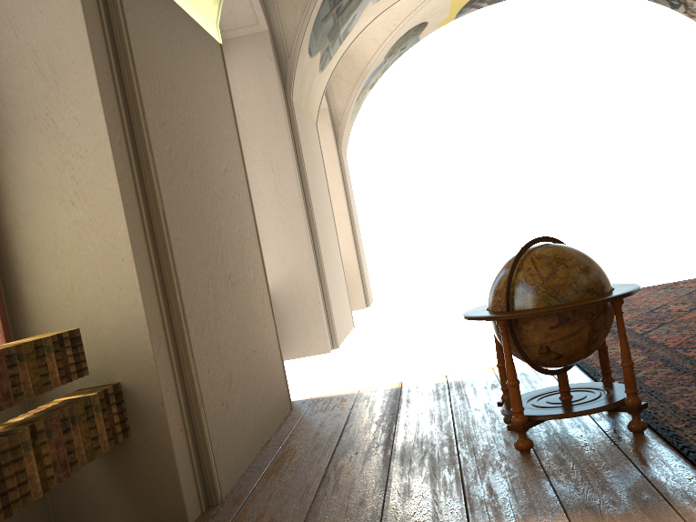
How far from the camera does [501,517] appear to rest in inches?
172

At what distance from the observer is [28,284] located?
17.4 ft

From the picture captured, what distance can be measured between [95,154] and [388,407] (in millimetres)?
3932

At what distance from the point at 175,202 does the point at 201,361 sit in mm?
1192

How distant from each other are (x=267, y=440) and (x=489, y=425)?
2153mm

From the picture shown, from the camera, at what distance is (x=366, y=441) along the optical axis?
6.68 meters

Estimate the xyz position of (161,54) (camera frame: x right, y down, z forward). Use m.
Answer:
(-1.45, -1.61, 6.44)

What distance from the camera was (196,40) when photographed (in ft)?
25.2

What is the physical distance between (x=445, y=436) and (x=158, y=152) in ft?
10.1

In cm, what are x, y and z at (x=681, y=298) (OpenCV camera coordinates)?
(481, 54, 1147)

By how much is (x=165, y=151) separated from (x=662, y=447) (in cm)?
403

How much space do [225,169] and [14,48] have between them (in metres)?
2.77

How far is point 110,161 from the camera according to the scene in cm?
523

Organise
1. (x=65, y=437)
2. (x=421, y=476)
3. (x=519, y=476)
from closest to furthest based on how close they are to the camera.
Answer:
1. (x=65, y=437)
2. (x=519, y=476)
3. (x=421, y=476)

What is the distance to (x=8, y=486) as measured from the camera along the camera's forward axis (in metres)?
3.79

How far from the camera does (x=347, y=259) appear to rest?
2094cm

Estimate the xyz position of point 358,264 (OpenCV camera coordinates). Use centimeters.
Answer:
(27, 9, 2117)

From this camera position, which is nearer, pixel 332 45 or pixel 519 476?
pixel 519 476

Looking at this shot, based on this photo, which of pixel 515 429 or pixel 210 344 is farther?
pixel 210 344

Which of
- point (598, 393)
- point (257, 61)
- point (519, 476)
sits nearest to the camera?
point (519, 476)

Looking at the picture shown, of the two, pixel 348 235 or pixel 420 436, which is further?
pixel 348 235

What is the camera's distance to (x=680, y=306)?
35.6 ft

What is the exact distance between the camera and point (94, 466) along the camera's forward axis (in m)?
5.31
